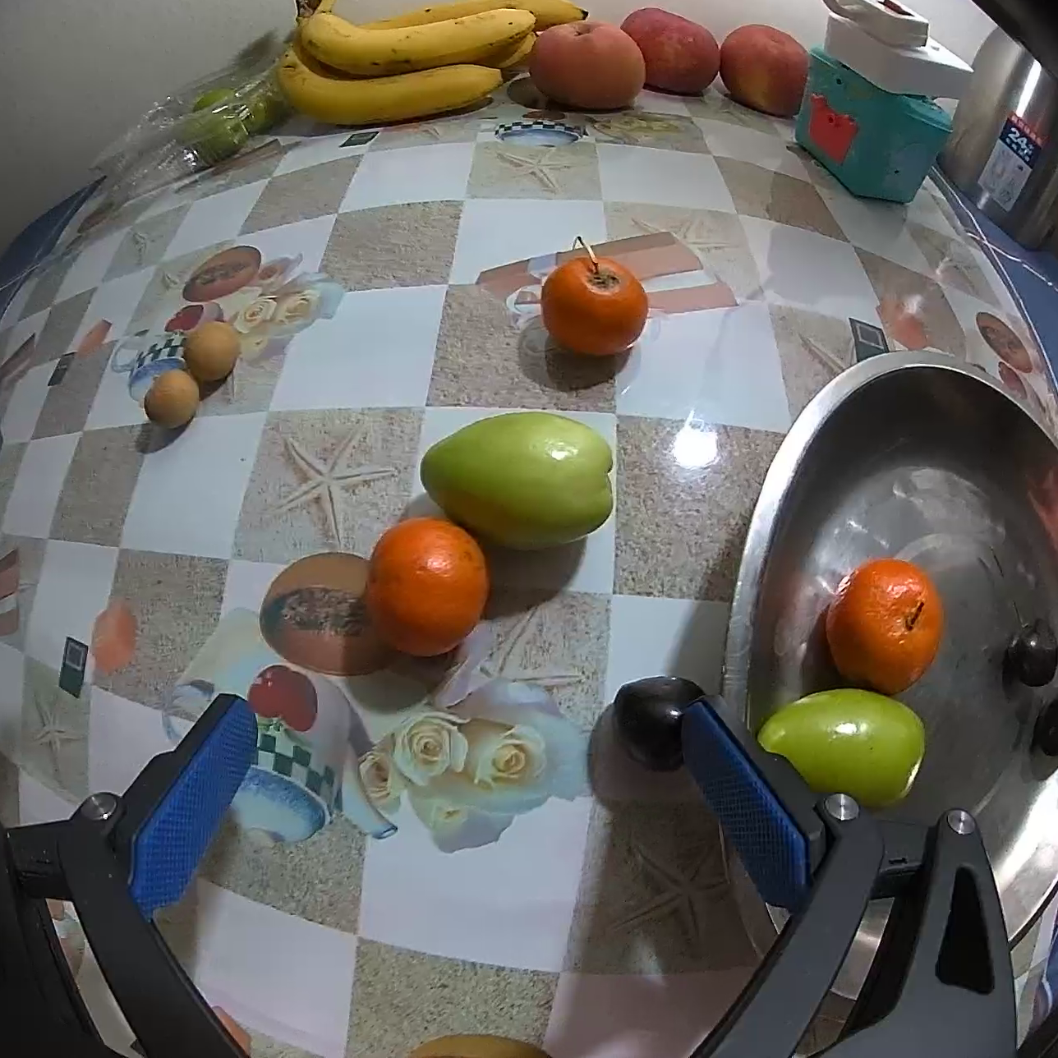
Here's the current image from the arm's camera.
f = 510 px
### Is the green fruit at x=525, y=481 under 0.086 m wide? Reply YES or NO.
YES

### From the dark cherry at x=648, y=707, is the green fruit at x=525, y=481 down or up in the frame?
Up

